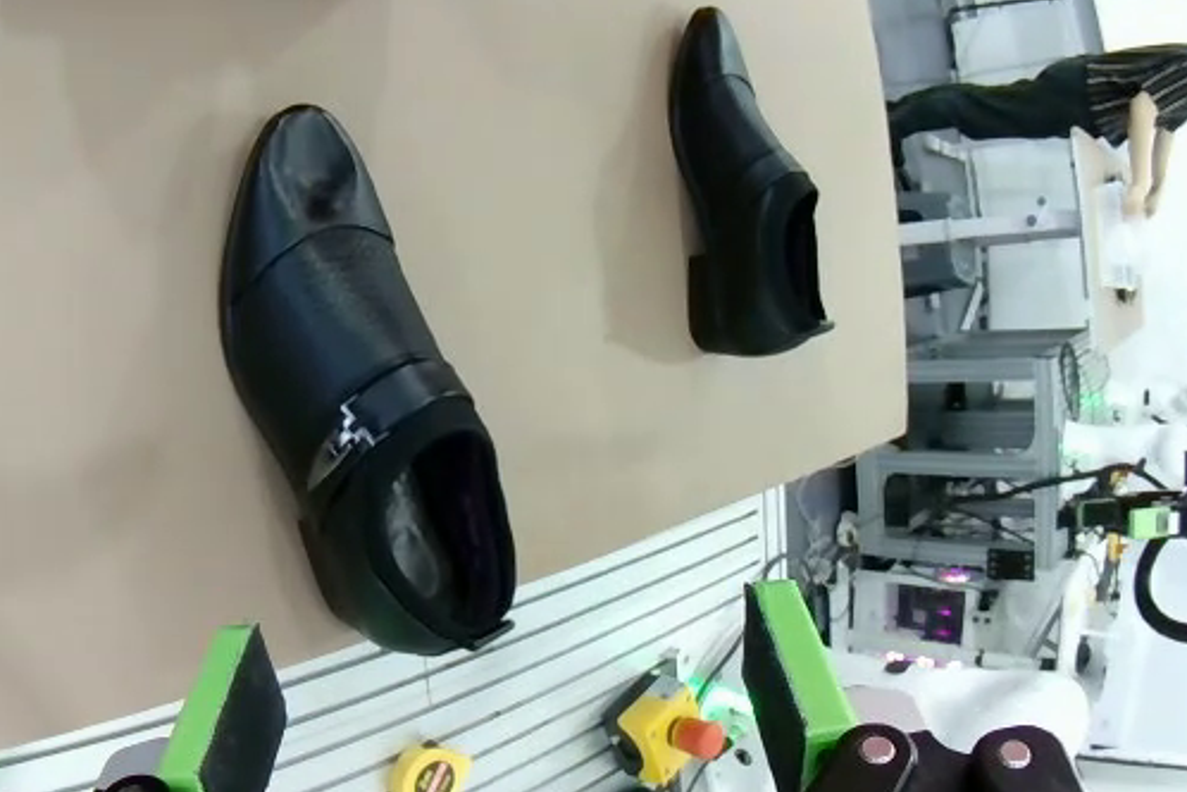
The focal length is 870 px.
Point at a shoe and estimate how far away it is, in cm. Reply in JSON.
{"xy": [375, 432], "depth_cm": 36.9}
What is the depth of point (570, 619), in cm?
76.4
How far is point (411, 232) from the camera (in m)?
0.480
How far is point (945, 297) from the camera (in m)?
3.078
